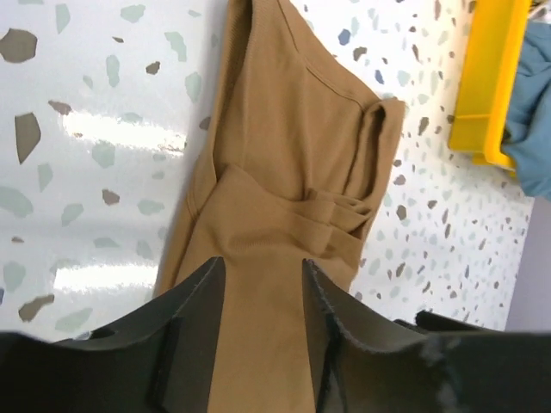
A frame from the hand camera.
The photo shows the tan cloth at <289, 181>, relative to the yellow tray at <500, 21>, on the left.
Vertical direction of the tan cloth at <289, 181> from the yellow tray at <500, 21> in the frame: down
